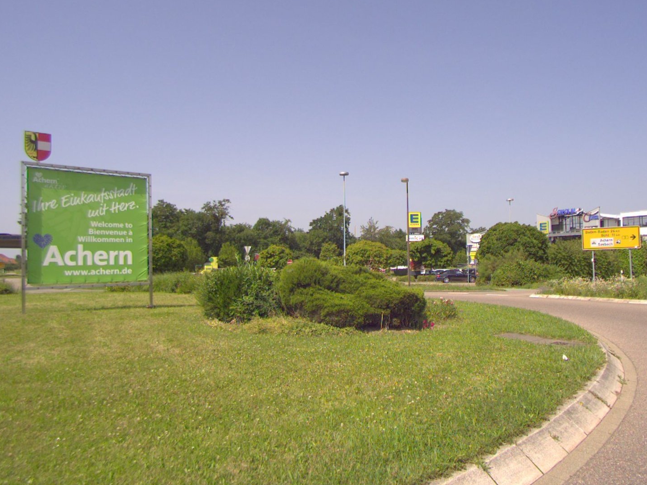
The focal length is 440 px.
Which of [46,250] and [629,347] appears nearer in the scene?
[629,347]

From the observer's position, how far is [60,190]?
1037cm

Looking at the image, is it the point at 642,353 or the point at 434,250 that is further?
the point at 434,250

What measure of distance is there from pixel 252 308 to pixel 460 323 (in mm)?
4414

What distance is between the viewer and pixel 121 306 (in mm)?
10677

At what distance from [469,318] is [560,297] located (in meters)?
12.5

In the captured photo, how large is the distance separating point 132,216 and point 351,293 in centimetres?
607

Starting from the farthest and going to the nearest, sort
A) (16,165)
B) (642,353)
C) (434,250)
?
1. (434,250)
2. (16,165)
3. (642,353)

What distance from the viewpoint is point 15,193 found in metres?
9.81

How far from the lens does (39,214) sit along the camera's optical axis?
10.1 m

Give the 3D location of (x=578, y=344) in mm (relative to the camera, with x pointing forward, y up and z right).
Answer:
(6773, -1529, 3991)

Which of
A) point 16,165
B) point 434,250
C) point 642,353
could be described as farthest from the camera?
point 434,250

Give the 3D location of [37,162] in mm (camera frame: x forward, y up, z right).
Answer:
(10065, 1701, -6304)

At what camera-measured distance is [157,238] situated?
166 feet

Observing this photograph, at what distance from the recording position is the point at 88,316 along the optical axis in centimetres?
903

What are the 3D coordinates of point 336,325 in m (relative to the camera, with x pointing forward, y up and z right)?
(8.26, -1.50, 0.25)

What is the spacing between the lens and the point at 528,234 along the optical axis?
38178 mm

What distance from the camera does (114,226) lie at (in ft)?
36.2

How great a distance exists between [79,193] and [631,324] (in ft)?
44.7

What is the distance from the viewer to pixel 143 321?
27.8 feet

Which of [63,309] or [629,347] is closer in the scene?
[629,347]

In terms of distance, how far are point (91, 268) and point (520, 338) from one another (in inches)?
373

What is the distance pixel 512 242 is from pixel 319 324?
33.6 meters
